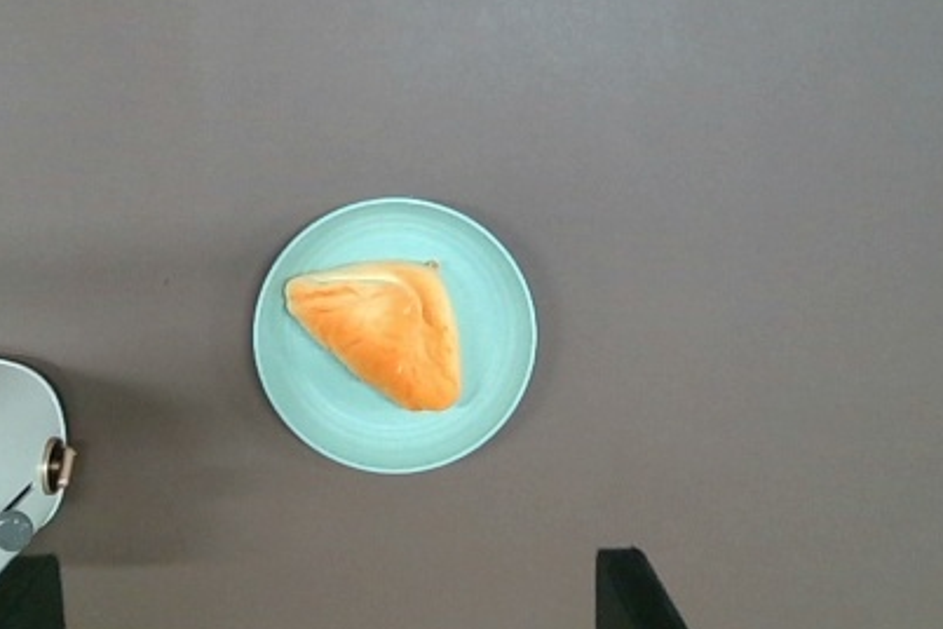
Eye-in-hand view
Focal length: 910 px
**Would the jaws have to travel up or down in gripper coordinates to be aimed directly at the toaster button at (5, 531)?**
down

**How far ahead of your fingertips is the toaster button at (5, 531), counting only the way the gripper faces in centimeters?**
35.3

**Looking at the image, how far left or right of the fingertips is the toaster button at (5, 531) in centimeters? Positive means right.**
-22.1

